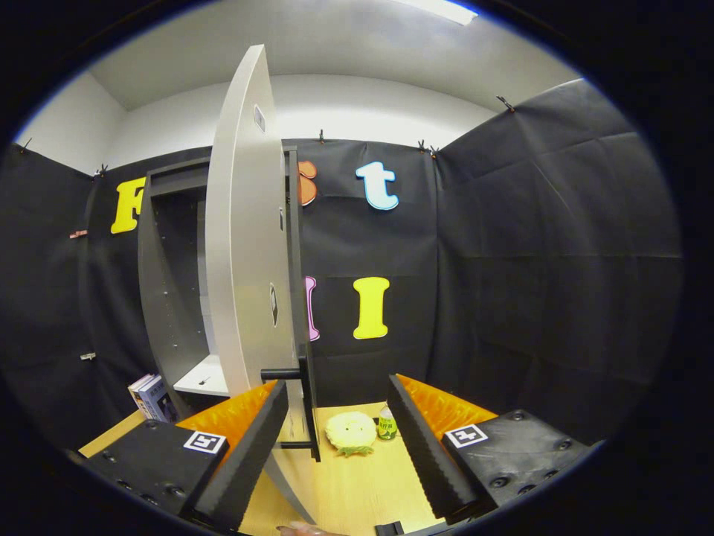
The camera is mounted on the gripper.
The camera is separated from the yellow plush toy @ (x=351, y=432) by 55.9 cm.
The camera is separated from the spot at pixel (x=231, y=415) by 8.5 cm.
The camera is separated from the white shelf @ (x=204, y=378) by 48.8 cm.
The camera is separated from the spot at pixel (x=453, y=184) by 103.7 cm.
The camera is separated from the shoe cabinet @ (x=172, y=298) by 51.0 cm.
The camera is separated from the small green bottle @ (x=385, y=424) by 59.6 cm.
